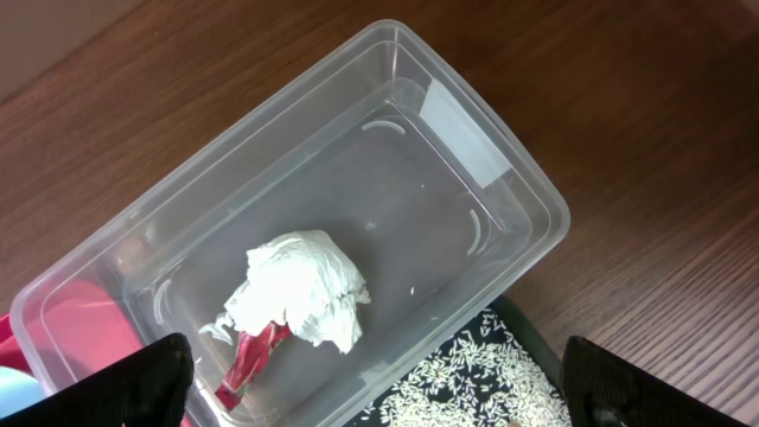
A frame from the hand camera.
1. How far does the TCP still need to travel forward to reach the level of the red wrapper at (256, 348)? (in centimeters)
16
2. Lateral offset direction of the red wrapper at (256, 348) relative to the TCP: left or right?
left
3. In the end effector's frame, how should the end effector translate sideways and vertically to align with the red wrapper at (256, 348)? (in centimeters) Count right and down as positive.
[-9, 15]
